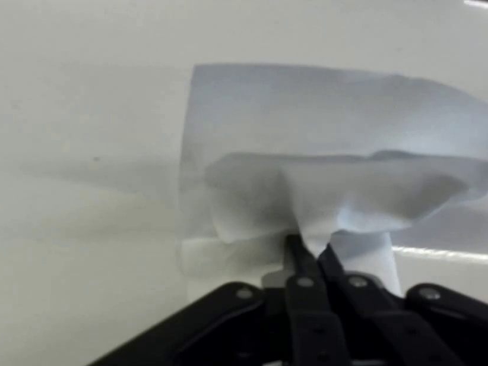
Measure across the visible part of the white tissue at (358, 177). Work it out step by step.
True size: about 12.0 cm
Edges: (183, 150), (481, 196)
Apparent size = sqrt((481 - 183)^2 + (196 - 150)^2) = 302 px
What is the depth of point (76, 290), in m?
0.164
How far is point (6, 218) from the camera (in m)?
0.158
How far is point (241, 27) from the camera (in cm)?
16.5
